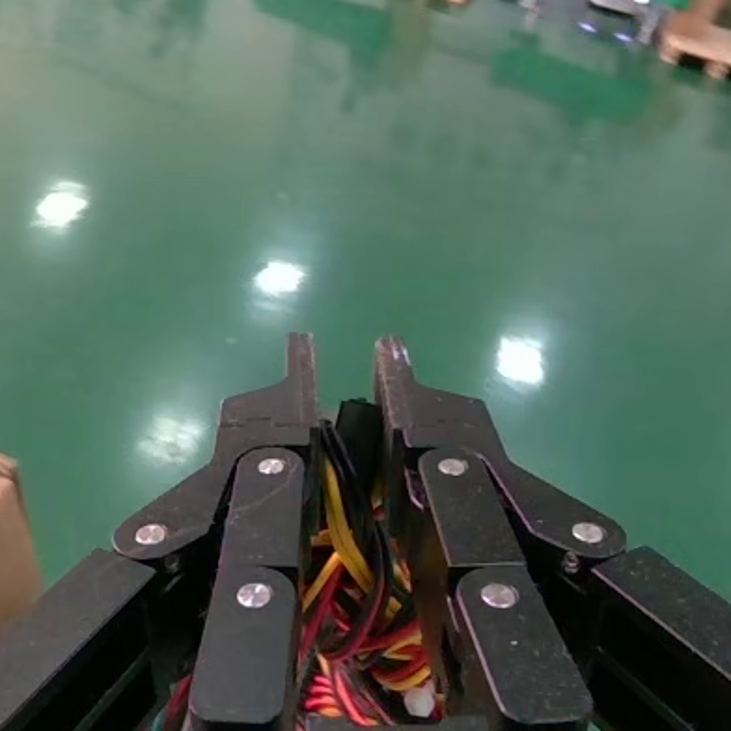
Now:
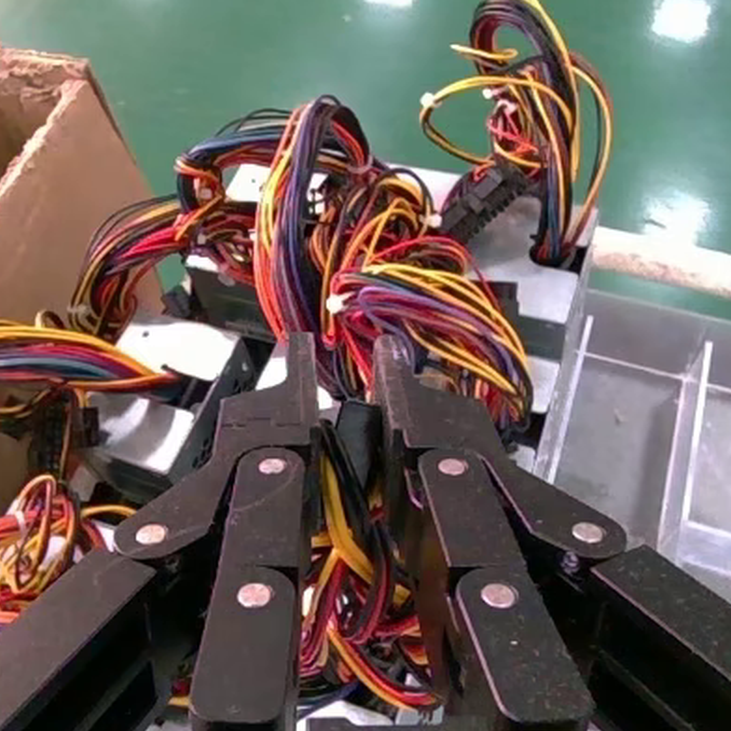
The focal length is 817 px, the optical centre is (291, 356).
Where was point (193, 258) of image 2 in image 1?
hidden
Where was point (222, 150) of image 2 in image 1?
hidden
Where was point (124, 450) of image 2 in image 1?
out of view
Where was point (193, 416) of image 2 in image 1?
out of view
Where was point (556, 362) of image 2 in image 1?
out of view
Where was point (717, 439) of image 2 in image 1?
out of view
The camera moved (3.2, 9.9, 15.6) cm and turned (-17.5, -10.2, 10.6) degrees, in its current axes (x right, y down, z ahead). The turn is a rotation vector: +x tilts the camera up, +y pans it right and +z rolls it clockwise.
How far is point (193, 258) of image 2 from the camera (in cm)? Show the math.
In image 1: hidden, so can't triangulate
Depth by eye ~ 45.8 cm
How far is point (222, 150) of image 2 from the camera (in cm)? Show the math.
In image 1: hidden, so can't triangulate
Depth by eye ~ 38.6 cm
